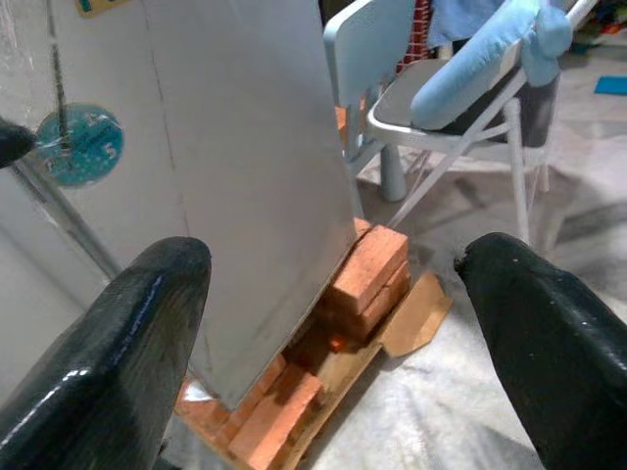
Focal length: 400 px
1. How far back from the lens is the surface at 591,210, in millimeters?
Approximately 1124 millimeters
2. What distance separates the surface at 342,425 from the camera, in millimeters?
Approximately 829 millimeters
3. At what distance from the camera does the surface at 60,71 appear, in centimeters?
Approximately 32.3 centimeters
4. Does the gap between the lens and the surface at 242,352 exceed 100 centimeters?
No
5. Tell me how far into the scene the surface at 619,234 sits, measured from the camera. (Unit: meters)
Approximately 1.045 meters
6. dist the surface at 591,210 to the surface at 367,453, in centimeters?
Approximately 91.7 centimeters
